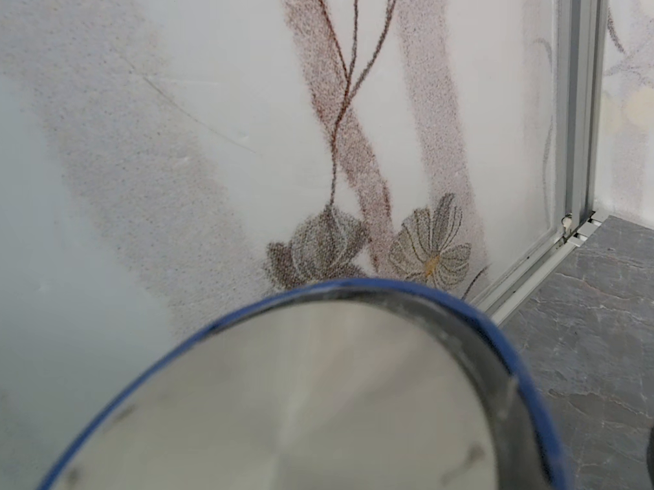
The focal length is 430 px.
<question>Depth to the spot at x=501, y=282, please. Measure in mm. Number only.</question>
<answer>387</answer>
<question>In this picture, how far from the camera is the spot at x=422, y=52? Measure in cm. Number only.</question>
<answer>28.0</answer>
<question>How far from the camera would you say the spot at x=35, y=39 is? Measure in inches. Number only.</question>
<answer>7.5</answer>
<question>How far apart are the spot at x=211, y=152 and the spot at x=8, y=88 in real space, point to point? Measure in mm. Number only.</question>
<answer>78</answer>
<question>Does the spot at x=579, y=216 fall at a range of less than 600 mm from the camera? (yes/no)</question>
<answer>yes</answer>
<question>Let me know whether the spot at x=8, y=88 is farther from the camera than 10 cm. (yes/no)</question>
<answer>yes</answer>
